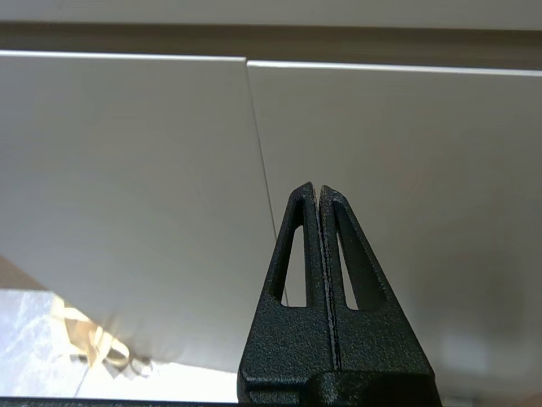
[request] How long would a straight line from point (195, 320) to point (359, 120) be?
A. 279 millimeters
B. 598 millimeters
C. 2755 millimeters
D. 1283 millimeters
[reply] B
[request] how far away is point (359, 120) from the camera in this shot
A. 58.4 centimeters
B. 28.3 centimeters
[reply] B
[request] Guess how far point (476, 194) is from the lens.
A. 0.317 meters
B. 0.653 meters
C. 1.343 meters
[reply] A
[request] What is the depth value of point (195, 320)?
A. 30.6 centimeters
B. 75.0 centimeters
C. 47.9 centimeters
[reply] B
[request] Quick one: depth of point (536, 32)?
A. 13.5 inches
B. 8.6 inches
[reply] B
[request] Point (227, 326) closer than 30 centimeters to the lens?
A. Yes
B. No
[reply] B
